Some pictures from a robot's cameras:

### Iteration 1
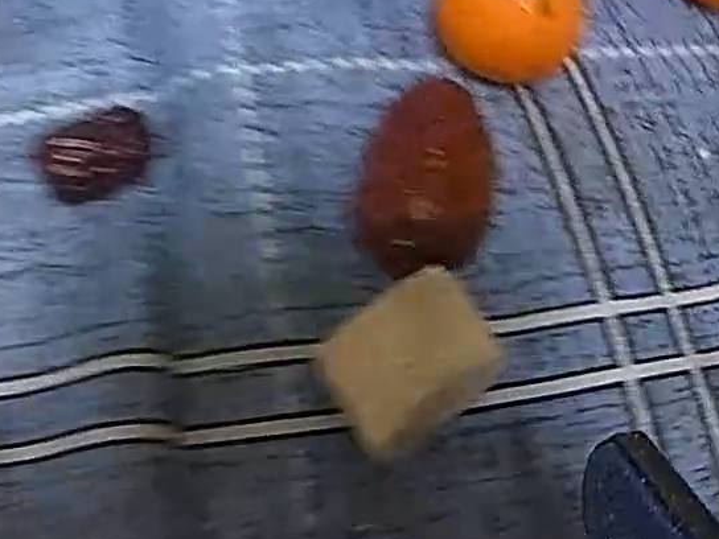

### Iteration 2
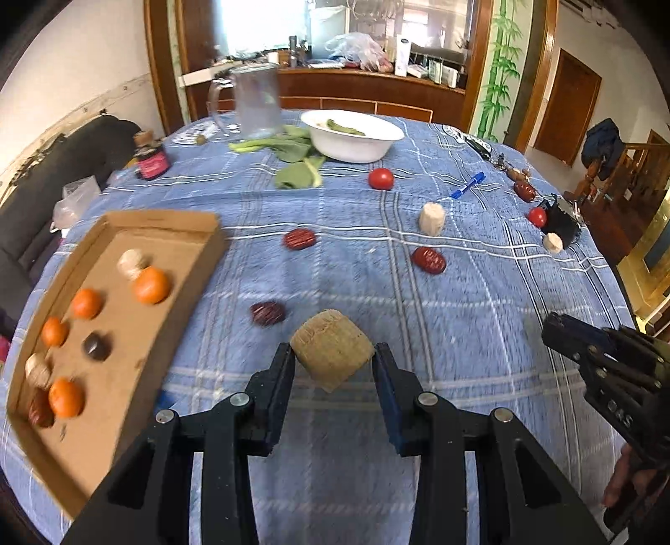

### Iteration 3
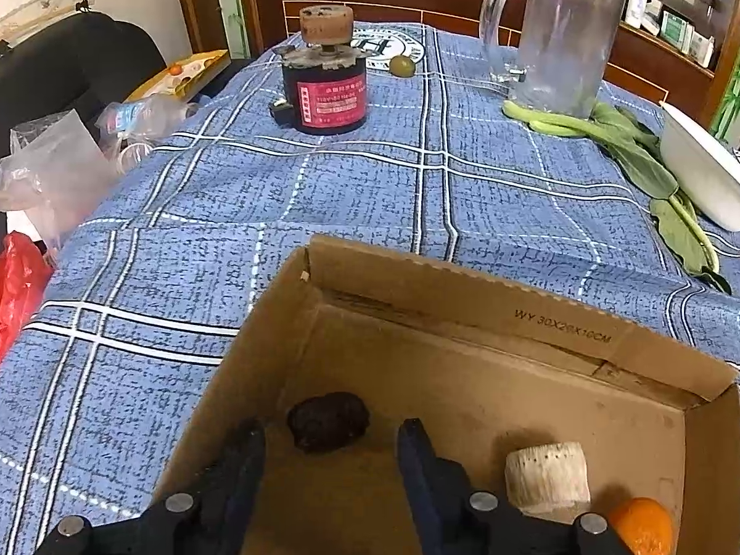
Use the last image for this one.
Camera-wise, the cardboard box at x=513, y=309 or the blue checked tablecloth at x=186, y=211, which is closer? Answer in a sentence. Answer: In the comparison between the cardboard box at x=513, y=309 and the blue checked tablecloth at x=186, y=211, the closer to the camera is the cardboard box.
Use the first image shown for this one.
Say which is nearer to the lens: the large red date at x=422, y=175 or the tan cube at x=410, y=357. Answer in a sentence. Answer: In the depth comparison of the large red date at x=422, y=175 and the tan cube at x=410, y=357, the closer one is the tan cube.
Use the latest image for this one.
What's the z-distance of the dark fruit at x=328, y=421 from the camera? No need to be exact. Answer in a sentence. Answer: The dark fruit at x=328, y=421 has a depth from the camera of 121 millimeters.
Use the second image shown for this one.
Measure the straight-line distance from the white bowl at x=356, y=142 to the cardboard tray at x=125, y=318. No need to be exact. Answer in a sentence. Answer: The direct distance between the white bowl at x=356, y=142 and the cardboard tray at x=125, y=318 works out to 331 millimeters.
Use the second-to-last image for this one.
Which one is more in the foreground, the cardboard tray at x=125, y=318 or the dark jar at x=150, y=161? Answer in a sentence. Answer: Between the dark jar at x=150, y=161 and the cardboard tray at x=125, y=318, the nearer to the camera turns out to be the cardboard tray.
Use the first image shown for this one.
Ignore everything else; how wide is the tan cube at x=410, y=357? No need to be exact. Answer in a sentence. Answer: The real width of the tan cube at x=410, y=357 is roughly 29 millimeters.
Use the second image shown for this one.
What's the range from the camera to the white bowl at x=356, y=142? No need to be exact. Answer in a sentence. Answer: Along the camera's viewing axis, the white bowl at x=356, y=142 is 298 millimeters out.
